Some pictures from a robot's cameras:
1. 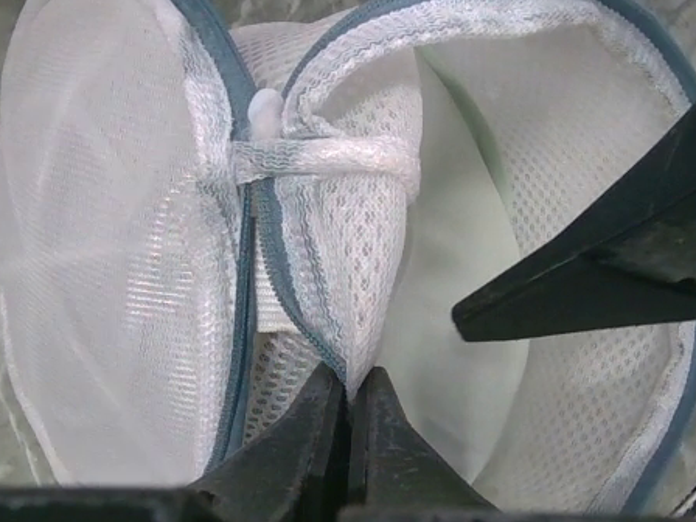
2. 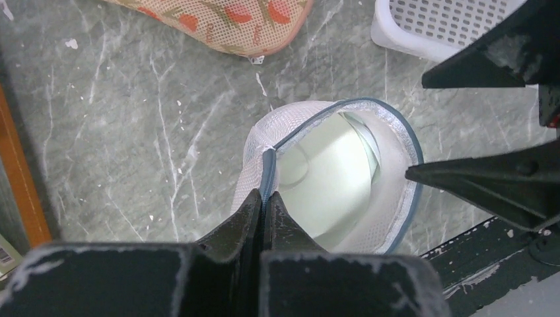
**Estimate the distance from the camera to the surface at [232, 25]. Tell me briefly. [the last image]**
Roughly 308 millimeters from the viewpoint.

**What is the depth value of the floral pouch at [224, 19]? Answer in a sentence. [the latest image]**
The depth is 307 millimeters.

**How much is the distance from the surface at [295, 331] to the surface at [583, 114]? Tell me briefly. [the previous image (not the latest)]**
roughly 108 millimeters

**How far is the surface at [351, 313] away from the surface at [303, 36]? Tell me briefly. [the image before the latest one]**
Roughly 62 millimeters.

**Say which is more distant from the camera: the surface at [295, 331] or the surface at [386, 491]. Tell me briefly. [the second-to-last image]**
Looks like the surface at [295, 331].

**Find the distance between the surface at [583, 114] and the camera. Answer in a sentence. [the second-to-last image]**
I'd estimate 187 millimeters.

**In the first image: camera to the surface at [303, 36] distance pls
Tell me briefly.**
Close to 146 millimeters.

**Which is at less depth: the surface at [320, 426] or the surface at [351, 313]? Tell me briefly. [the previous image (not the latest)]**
Looks like the surface at [320, 426].

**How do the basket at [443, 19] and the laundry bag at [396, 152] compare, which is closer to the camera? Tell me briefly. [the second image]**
Closer: the laundry bag

